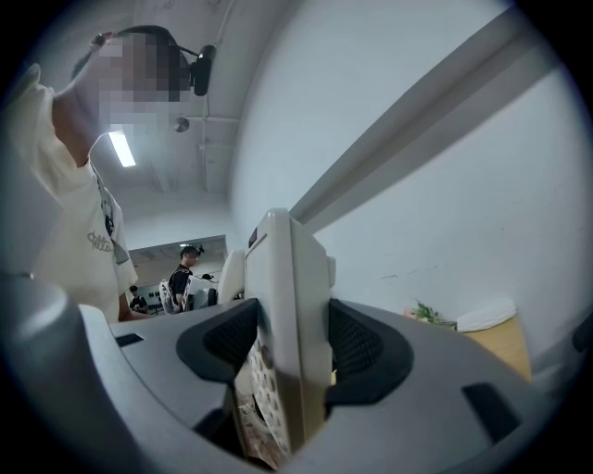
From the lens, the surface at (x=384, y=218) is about 53.1 cm away.
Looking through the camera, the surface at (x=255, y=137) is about 119.0 cm away.
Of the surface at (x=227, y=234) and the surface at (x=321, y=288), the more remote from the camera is the surface at (x=227, y=234).
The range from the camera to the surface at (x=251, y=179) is 141.6 cm.
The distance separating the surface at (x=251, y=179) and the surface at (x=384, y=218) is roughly 134.0 cm.
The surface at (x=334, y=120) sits 45.2 cm from the camera.
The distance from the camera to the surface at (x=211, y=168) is 236.4 cm.
